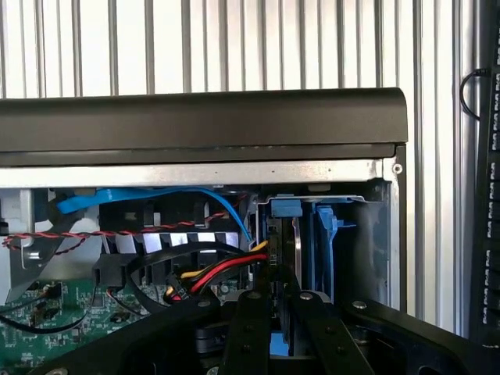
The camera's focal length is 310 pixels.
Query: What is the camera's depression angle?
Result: 88 deg
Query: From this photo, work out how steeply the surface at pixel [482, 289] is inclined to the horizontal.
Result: 80 deg
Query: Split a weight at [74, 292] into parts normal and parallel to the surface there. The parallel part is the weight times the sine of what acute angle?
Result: 4 deg
